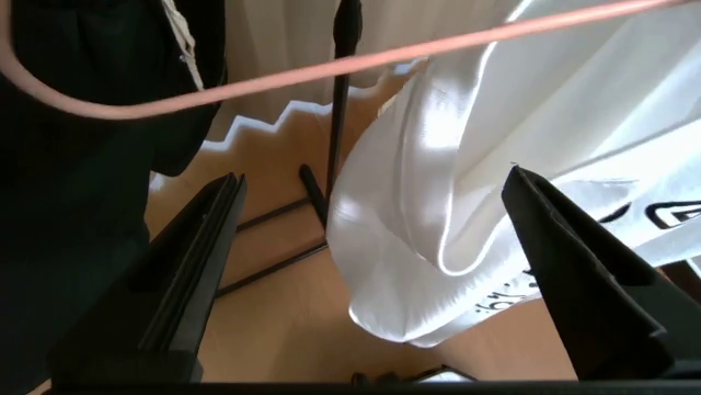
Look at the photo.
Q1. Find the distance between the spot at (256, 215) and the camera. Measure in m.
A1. 1.138 metres

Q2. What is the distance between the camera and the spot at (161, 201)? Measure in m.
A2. 1.138 metres

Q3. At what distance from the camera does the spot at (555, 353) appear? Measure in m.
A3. 1.039 metres

